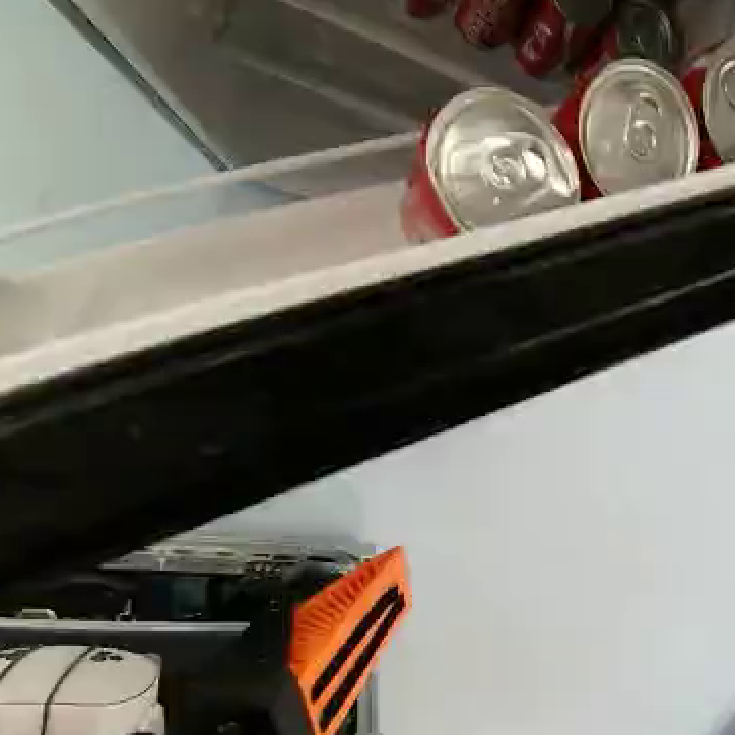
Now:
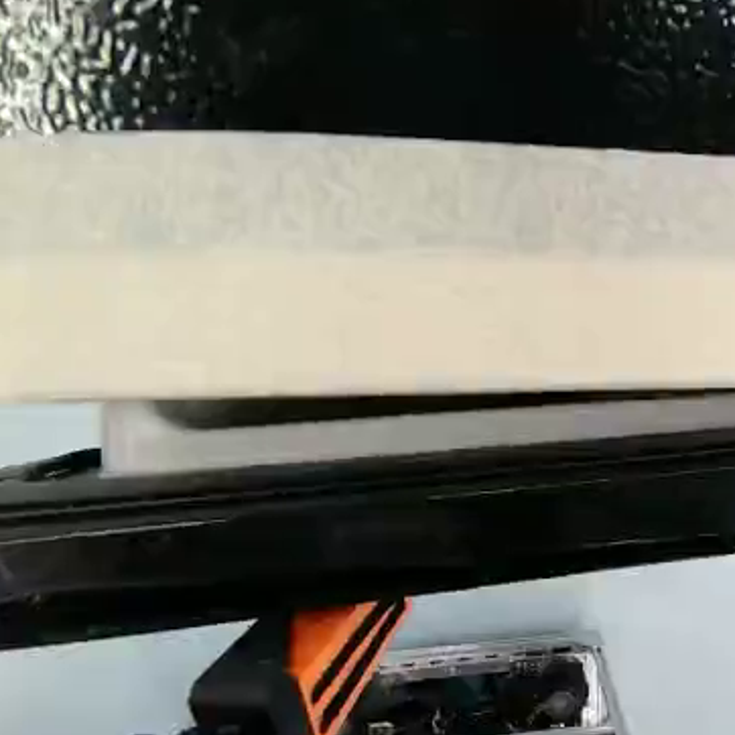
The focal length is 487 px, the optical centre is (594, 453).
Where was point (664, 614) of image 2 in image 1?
[452, 541]
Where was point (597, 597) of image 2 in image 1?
[379, 510]
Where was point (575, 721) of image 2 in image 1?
hidden
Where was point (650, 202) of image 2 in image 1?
out of view
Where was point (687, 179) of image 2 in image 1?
out of view
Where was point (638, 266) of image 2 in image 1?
out of view
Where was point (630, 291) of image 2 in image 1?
out of view
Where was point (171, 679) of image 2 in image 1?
out of view
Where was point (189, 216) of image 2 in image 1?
out of view
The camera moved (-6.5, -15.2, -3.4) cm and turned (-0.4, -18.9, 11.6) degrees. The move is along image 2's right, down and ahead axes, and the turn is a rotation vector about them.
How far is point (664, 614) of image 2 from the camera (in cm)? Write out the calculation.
Match in image 1: (452, 541)
Lens distortion: small
With the camera's turn undone = (452, 541) rotated by (0.4, 18.9, -11.6) degrees = (635, 544)
Shift in y = 544 - 614 = -70 px
Pixels from centre = 544 - 453 = 91 px
Depth = (focal length * move down - pixels from centre * move ahead) / shift = (487 * (-15.2) - 91 * (-3.4)) / (-70) = (-7402.4 - (-309.4)) / (-70) = -7093 / (-70) = 101.3 cm
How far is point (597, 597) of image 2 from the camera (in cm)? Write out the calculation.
Match in image 1: (379, 510)
Lens distortion: small
With the camera's turn undone = (379, 510) rotated by (0.4, 18.9, -11.6) degrees = (565, 525)
Shift in y = 525 - 597 = -72 px
Pixels from centre = 525 - 453 = 72 px
Depth = (focal length * move down - pixels from centre * move ahead) / shift = (487 * (-15.2) - 72 * (-3.4)) / (-72) = (-7402.4 - (-244.8)) / (-72) = -7157.6 / (-72) = 99.4 cm
